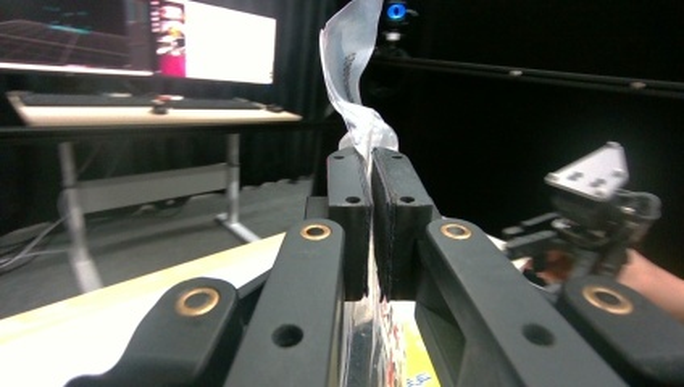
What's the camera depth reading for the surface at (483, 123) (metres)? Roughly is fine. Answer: 1.2 m
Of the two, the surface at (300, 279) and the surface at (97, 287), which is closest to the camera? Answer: the surface at (300, 279)
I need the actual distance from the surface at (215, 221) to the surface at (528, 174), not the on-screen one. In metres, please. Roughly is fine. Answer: 1.8 m
